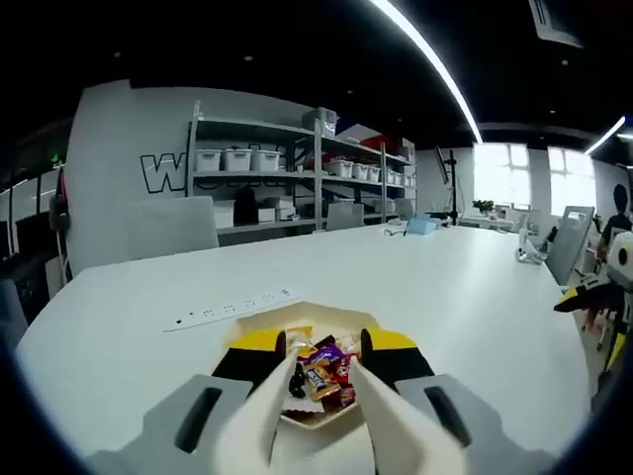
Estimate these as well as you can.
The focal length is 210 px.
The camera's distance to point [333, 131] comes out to 256.9 cm.
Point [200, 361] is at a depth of 19.8 cm.
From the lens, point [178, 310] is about 31.6 cm away.
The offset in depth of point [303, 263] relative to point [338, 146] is -216.3 cm.
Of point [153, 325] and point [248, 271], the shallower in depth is point [153, 325].
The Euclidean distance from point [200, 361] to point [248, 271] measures 37.0 cm.
